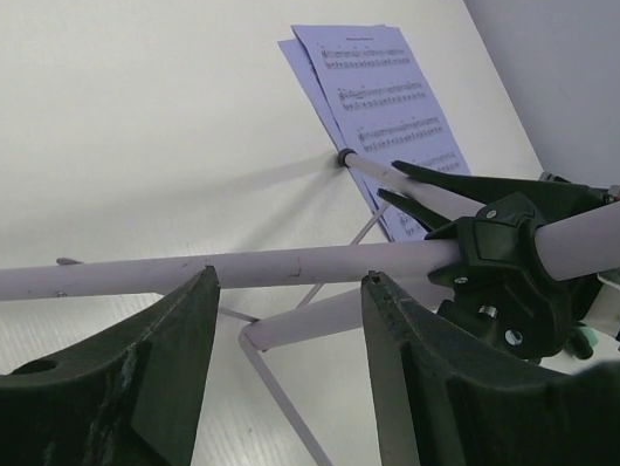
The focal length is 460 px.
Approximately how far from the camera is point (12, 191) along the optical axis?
289mm

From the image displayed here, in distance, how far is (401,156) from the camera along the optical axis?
1.800 ft

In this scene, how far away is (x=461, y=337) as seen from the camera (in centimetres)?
8.9

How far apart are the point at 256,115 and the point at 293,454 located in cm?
29.4

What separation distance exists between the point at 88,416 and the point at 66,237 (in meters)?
0.27

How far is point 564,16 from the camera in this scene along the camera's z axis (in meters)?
0.73

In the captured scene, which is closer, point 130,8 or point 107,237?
point 107,237

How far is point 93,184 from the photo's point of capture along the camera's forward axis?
1.054 ft

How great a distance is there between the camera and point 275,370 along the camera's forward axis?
0.36 metres

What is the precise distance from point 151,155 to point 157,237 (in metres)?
0.07

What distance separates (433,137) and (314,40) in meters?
0.20

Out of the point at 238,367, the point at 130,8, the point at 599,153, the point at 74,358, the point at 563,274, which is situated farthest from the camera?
the point at 599,153

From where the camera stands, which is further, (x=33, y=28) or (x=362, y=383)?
(x=362, y=383)

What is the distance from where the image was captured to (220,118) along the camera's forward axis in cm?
40.5

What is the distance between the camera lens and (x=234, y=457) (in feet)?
1.06

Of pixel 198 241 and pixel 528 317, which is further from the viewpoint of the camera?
pixel 198 241

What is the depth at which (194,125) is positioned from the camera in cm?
38.7

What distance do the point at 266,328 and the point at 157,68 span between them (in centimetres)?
24.2

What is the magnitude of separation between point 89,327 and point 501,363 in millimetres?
280

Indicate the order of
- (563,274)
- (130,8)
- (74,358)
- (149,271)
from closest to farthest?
(74,358) → (563,274) → (149,271) → (130,8)

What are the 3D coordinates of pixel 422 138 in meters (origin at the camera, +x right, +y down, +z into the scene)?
(0.145, -0.121, 0.586)

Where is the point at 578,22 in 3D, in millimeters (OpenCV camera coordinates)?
(430, -336, 718)

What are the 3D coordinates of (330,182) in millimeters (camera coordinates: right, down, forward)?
(21, -51, 463)
